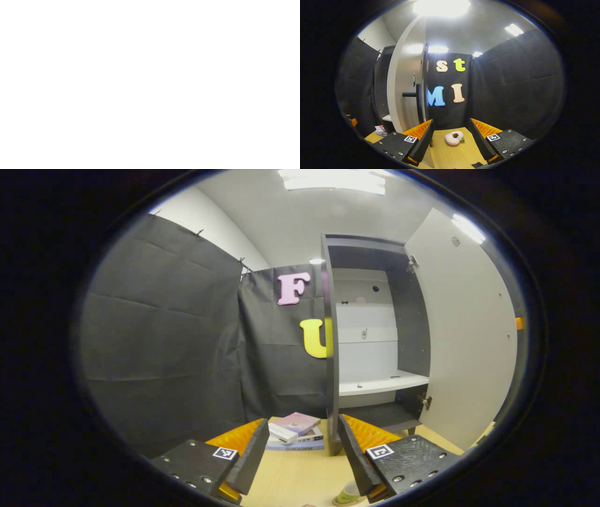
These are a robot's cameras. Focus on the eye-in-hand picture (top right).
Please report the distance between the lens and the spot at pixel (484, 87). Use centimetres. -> 90.8
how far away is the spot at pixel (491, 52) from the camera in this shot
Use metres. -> 0.830
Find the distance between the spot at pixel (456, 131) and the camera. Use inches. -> 22.6
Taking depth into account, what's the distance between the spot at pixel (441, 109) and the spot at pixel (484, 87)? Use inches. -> 25.5
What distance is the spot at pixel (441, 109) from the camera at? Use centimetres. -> 92.3
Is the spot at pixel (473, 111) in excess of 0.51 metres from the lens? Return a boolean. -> True
